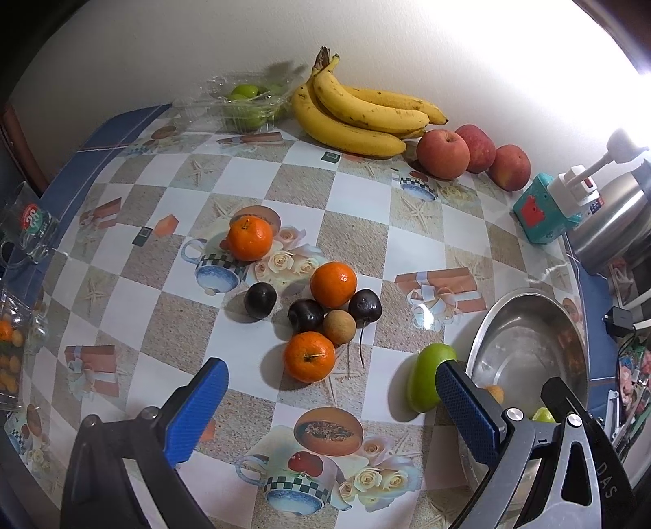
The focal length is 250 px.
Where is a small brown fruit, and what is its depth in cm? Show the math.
Pixel: (340, 326)
Opposite edges: (326, 315), (352, 339)
Apparent size = √((352 - 326)² + (339 - 315)²) = 35 px
True size ≈ 2.6 cm
Distance from the camera = focal length × true size / apparent size = 250 × 2.6 / 35 = 18.6 cm
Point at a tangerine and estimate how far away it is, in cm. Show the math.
Pixel: (308, 357)
Opposite edges: (288, 343), (330, 371)
Apparent size = √((330 - 288)² + (371 - 343)²) = 50 px
True size ≈ 3.5 cm
Distance from the camera = focal length × true size / apparent size = 250 × 3.5 / 50 = 17.5 cm
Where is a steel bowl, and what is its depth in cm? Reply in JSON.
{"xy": [527, 340], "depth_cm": 21.4}
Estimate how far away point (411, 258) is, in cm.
23.5
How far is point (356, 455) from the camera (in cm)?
16.2
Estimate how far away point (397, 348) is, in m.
0.201
